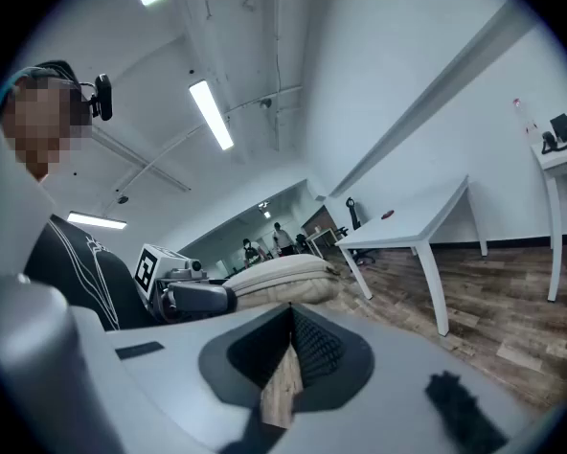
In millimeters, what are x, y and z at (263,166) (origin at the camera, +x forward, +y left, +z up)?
(3177, 457, 1392)

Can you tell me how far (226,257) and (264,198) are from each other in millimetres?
2755

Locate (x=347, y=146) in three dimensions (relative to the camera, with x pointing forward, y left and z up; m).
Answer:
(1.755, -0.871, 1.132)

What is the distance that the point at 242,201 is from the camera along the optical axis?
3.07 metres

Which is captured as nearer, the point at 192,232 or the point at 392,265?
the point at 392,265

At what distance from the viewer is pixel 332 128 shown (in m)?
1.80

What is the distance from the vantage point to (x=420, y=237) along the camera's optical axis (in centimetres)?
48.5

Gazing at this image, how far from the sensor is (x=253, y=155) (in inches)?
125.72

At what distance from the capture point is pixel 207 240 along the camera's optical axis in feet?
15.46

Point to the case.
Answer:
[281,272]

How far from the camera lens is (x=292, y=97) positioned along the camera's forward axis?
191.8 cm

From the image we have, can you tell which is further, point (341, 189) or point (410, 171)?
point (341, 189)

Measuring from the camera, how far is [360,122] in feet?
4.33

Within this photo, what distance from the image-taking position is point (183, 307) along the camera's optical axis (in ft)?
0.44

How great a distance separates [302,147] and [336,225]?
79.54 inches

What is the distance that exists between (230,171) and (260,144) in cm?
93.5

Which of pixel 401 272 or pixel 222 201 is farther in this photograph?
pixel 222 201

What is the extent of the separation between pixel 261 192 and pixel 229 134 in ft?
4.67
